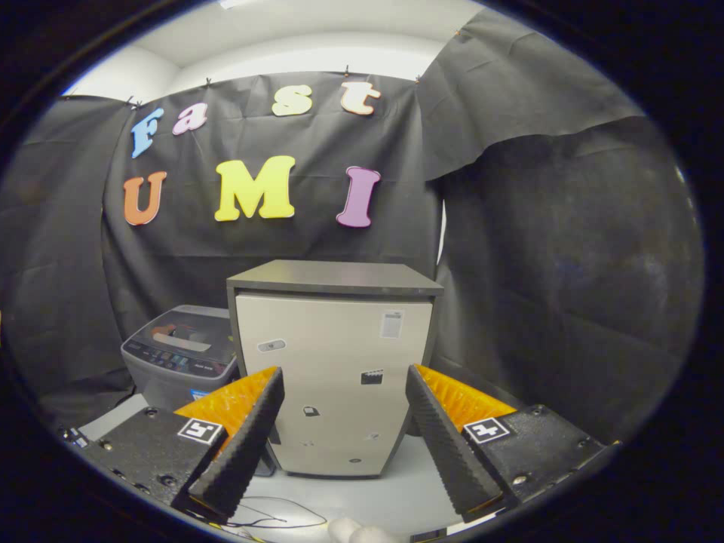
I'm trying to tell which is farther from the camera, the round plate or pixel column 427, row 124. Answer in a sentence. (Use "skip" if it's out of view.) skip
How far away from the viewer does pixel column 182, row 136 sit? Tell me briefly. About 80.4 cm.
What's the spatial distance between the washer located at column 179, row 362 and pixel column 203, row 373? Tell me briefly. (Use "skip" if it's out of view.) Somewhere around 8.5 cm.
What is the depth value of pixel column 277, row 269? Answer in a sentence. I'd estimate 55.1 cm.
